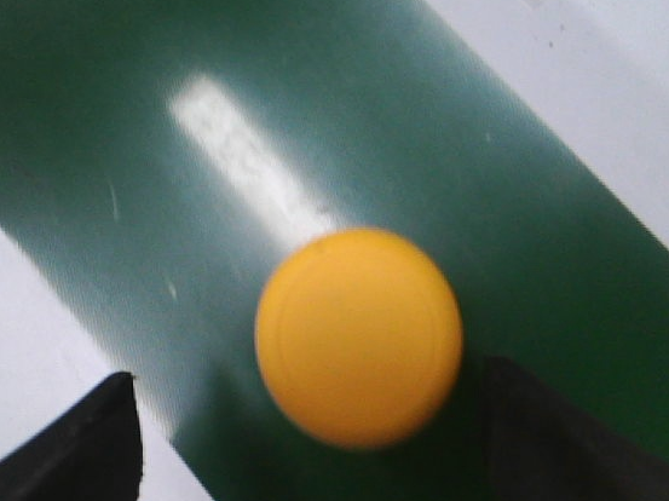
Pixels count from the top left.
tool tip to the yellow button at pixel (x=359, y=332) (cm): 2
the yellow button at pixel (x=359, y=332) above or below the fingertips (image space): above
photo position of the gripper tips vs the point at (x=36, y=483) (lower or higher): higher
